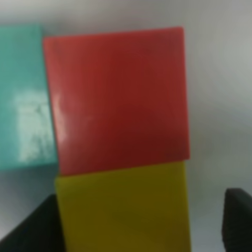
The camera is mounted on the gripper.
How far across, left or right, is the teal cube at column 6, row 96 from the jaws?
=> 4.3 cm to the left
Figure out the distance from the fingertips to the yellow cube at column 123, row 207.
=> approximately 2.2 cm
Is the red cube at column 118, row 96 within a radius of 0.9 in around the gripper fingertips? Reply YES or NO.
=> NO
